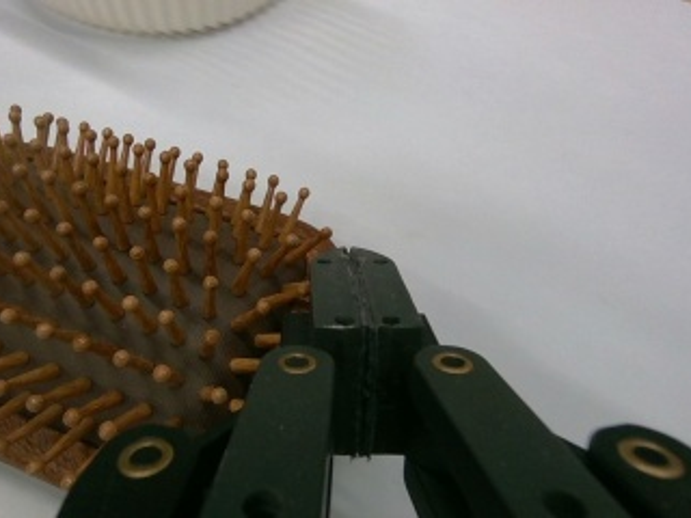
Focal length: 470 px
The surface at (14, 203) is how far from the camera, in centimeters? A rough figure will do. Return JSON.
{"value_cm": 11}
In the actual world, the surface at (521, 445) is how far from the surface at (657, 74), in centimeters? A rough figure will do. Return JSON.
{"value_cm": 23}
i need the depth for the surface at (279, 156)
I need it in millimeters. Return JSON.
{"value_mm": 170}
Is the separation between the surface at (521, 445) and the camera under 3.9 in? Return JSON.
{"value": true}
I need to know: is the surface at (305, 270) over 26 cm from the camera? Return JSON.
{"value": false}
